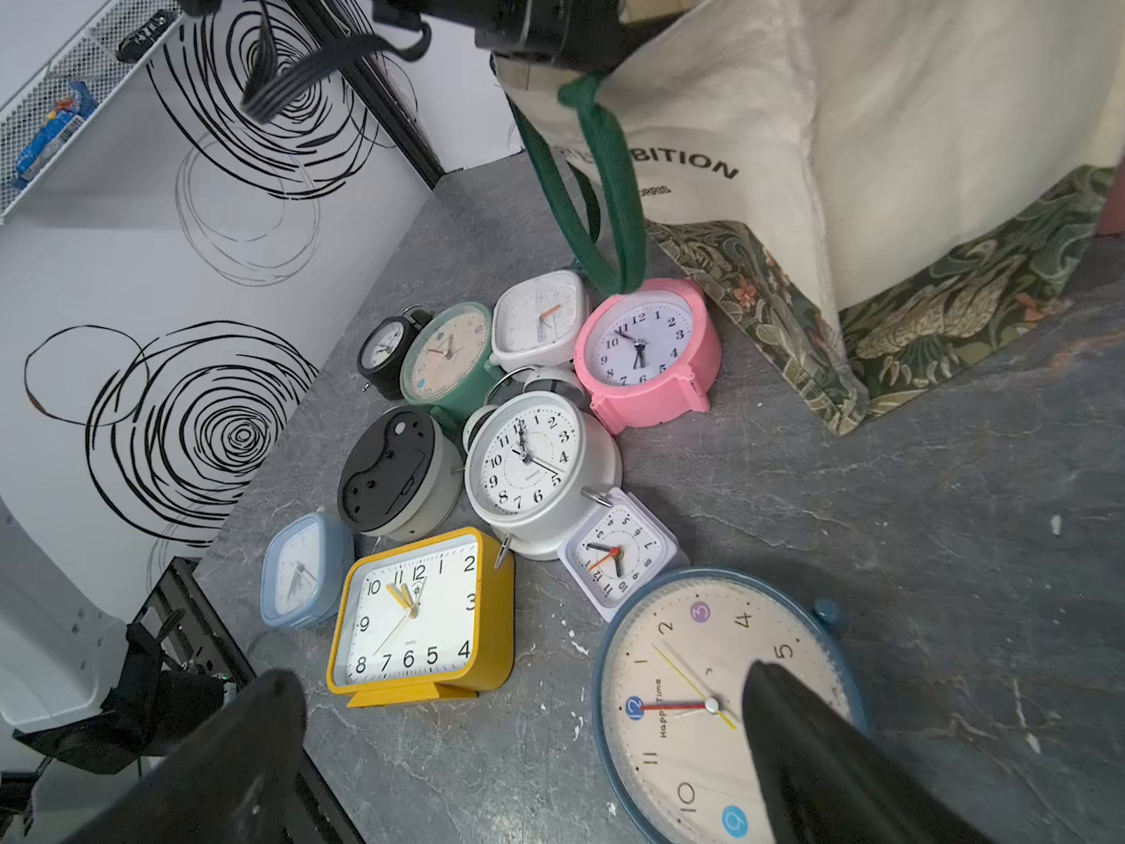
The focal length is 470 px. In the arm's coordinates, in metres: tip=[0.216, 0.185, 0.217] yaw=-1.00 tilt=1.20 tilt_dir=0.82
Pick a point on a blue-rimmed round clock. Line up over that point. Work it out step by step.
Blue-rimmed round clock: pixel (702, 622)
Going straight down, the gripper lands at: (734, 761)
Error right in the picture ≈ -0.001 m
Error up in the picture ≈ 0.056 m
Picture right, in the arm's axes = (cos(yaw), sin(yaw)) = (cos(-1.00), sin(-1.00)) = (0.540, -0.841)
Picture up, in the arm's axes = (-sin(yaw), cos(yaw)) = (0.841, 0.540)
Move = error right × picture right + error up × picture up = -0.001 × (0.540, -0.841) + 0.056 × (0.841, 0.540) = (0.047, 0.031) m
Target = tip + move = (0.216, 0.185) + (0.047, 0.031) = (0.263, 0.216) m
Length of the move = √(0.047² + 0.031²) = 0.056 m
Lined up before the move (within 0.02 m)? 0.056 ≥ 0.02, so no
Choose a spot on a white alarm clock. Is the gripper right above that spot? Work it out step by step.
White alarm clock: pixel (618, 549)
Going straight down, the gripper lands at: (734, 761)
Error right in the picture ≈ -0.042 m
Error up in the picture ≈ 0.104 m
Picture right, in the arm's axes = (cos(yaw), sin(yaw)) = (cos(-1.00), sin(-1.00)) = (0.540, -0.841)
Picture up, in the arm's axes = (-sin(yaw), cos(yaw)) = (0.841, 0.540)
Move = error right × picture right + error up × picture up = -0.042 × (0.540, -0.841) + 0.104 × (0.841, 0.540) = (0.065, 0.091) m
Target = tip + move = (0.216, 0.185) + (0.065, 0.091) = (0.281, 0.276) m
Length of the move = √(0.065² + 0.091²) = 0.112 m
Lined up (within 0.02 m)? 0.112 ≥ 0.02, so no
